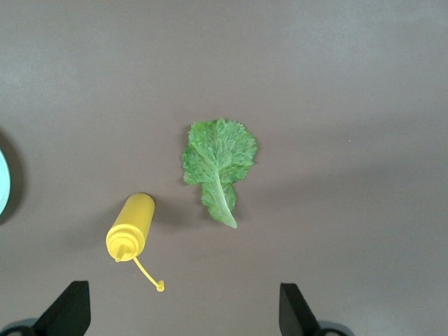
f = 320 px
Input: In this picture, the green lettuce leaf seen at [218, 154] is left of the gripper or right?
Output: Right
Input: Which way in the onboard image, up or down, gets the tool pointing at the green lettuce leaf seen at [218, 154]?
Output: Up
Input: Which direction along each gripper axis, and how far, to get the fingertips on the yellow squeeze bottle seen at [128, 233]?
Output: Left: 84 mm, down: 39 mm, forward: 221 mm
